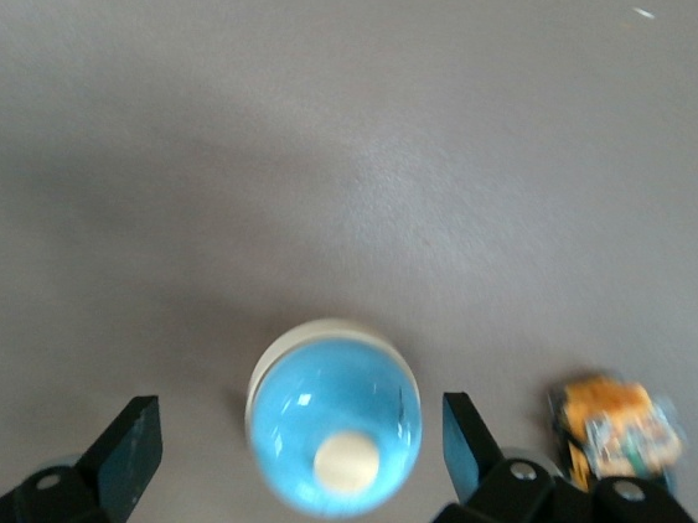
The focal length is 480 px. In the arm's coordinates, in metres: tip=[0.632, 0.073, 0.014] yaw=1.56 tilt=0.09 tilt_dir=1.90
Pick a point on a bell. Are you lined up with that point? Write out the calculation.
Bell: at (332, 425)
Spot straight below the gripper: (301, 402)
Error right in the image ≈ 0.009 m
Error up in the image ≈ 0.001 m
Image right, in the arm's axes = (cos(yaw), sin(yaw)) = (cos(1.56), sin(1.56)) = (0.011, 1.000)
Image up, in the arm's axes = (-sin(yaw), cos(yaw)) = (-1.000, 0.011)
Move = error right × image right + error up × image up = 0.009 × (0.011, 1.000) + 0.001 × (-1.000, 0.011) = (-0.001, 0.009) m
Goal = tip + move = (0.632, 0.073) + (-0.001, 0.009) = (0.631, 0.082) m
Distance to move = √((-0.001)² + 0.009²) = 0.009 m
Lined up (within 0.02 m)? 0.009 < 0.02, so yes
